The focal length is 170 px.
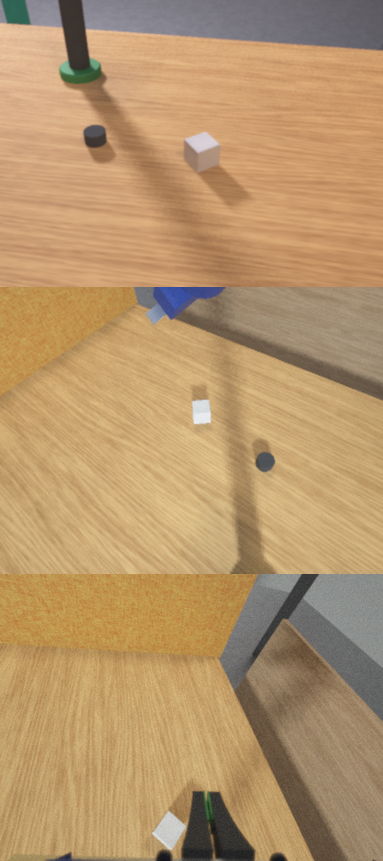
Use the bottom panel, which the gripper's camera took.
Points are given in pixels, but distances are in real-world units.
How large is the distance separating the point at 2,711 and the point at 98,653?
28.1cm

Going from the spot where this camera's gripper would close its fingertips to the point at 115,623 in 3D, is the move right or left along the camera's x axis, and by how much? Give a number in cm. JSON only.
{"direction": "left", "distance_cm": 23.2}

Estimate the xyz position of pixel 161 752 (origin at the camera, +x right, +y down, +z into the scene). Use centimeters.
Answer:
(-7.2, 8.5, 42.0)

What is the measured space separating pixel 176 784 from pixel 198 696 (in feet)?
0.92

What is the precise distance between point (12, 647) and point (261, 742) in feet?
3.07

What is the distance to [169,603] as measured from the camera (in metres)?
0.49

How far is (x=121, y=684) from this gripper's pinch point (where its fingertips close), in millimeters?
475

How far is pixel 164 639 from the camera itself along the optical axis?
58.2cm

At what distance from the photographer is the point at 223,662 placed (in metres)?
2.08

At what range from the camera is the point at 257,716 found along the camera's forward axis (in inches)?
31.98

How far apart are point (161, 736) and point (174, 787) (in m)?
0.13

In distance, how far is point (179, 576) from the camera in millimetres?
447

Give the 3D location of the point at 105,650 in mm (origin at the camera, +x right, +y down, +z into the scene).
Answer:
(-280, -218, 564)

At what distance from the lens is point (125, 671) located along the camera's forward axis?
53.5cm

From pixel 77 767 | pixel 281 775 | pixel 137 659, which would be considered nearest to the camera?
pixel 77 767

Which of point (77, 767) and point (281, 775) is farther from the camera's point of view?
point (281, 775)

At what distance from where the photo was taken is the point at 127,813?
334mm

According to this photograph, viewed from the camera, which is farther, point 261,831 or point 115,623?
point 115,623

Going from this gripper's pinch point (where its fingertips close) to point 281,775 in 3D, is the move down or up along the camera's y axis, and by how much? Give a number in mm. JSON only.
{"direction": "down", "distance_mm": 190}

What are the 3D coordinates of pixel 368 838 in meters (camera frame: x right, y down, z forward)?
(0.461, 0.317, 0.450)

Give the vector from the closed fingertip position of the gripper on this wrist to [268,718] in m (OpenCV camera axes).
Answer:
(0.325, -0.044, 0.645)

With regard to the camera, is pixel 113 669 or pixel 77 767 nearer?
pixel 77 767

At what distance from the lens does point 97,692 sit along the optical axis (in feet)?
1.54

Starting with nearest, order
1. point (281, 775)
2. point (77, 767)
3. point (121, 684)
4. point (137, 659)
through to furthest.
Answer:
1. point (77, 767)
2. point (121, 684)
3. point (137, 659)
4. point (281, 775)

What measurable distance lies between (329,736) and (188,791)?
45.8 centimetres

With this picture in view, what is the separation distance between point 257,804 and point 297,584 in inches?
84.50

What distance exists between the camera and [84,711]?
16.90 inches
